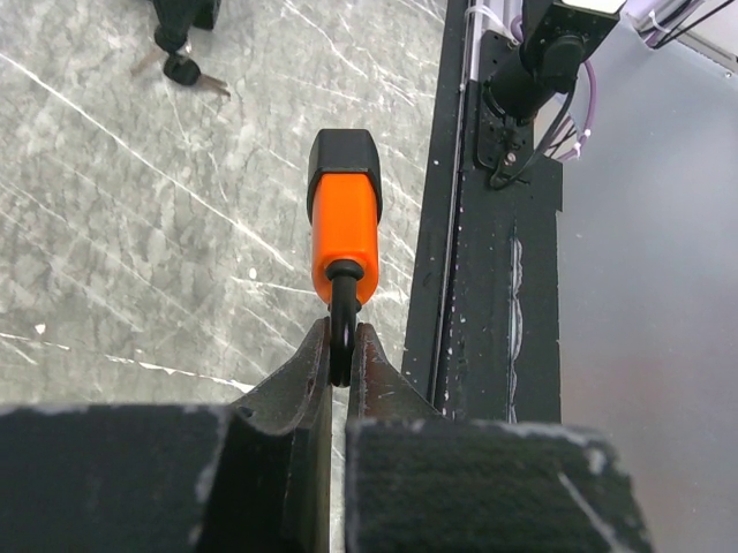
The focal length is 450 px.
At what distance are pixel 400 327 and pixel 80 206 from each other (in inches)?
10.22

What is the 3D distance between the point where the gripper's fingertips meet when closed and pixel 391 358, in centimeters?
22.6

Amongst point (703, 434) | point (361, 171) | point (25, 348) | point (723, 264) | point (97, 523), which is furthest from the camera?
point (723, 264)

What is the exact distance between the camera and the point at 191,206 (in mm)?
351

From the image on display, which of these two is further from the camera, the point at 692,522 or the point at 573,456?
the point at 692,522

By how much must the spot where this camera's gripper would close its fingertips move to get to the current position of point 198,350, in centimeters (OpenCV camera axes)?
(-11.4, 3.3, 17.0)

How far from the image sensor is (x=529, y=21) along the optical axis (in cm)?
40.2

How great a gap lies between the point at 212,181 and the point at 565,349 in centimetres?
35.3

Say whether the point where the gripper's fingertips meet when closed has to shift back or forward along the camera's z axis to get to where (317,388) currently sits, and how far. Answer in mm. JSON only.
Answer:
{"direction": "back", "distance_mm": 59}

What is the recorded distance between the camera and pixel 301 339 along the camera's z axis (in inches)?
13.70

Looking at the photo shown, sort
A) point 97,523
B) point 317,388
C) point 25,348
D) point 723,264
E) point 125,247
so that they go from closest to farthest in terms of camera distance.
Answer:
1. point 97,523
2. point 317,388
3. point 25,348
4. point 125,247
5. point 723,264

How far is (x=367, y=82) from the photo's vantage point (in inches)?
17.89

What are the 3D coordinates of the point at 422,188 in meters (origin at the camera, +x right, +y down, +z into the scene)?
(0.053, -0.088, 0.437)

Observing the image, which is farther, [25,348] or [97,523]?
[25,348]

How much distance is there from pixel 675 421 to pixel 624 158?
31.4 centimetres

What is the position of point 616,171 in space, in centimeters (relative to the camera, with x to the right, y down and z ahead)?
(30.3, -13.2, 54.5)

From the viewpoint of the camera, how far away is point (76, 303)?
0.30 m

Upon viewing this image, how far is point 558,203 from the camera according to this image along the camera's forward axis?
490 millimetres

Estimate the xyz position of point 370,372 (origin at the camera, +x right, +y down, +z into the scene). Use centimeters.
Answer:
(0.1, 2.0, 9.9)

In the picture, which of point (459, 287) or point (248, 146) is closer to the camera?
point (248, 146)

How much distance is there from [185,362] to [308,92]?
26.9 cm

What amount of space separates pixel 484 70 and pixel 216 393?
1.455 ft

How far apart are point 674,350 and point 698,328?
57 millimetres

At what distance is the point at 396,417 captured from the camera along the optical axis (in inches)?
2.96

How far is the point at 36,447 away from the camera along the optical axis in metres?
0.03

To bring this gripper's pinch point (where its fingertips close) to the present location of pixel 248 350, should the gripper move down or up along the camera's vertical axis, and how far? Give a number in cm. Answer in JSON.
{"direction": "down", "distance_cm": 3.5}

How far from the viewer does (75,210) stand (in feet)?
1.05
